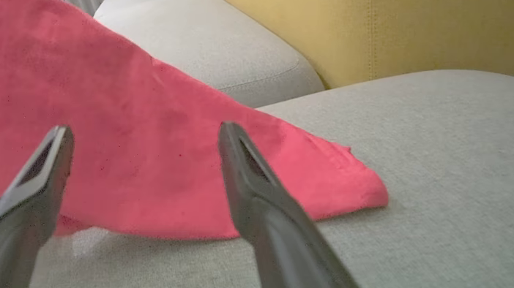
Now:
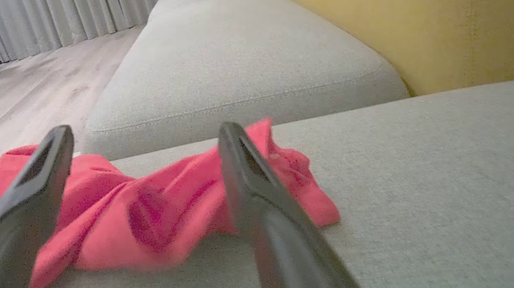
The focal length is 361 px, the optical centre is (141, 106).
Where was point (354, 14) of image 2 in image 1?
[278, 14]
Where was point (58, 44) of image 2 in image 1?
hidden
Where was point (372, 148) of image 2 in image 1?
hidden
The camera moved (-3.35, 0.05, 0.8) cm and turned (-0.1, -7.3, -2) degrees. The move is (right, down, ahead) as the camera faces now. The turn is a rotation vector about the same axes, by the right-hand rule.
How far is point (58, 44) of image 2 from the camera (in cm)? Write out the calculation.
Same point in image 1: hidden, so can't triangulate
Estimated depth ~ 378.7 cm
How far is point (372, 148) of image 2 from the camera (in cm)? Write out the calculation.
Same point in image 1: hidden, so can't triangulate
Estimated depth ~ 32.8 cm
